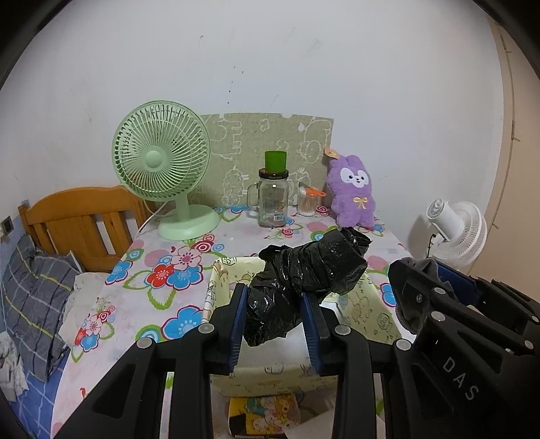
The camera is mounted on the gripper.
Input: Sweeping your eyes across the image from right to left, which do you reach first, the green lid or the green desk fan?
Output: the green lid
Input: If the purple plush rabbit slid into the green desk fan, which way would the green desk fan get knocked from the camera's view, right or left?
Output: left
Input: In a smallest-to-largest lineup, would putting the green lid after the purple plush rabbit be a mistake?
Output: yes
Input: Along a one-metre shelf, which could you line up more of, end to end: the purple plush rabbit or the green lid?
Output: the green lid
Input: If the green desk fan and the purple plush rabbit swapped places, would the green desk fan look bigger to the camera afterward?
Output: no
Input: Would a student be correct in claiming the camera is closer to the purple plush rabbit than to the green desk fan?
Output: no
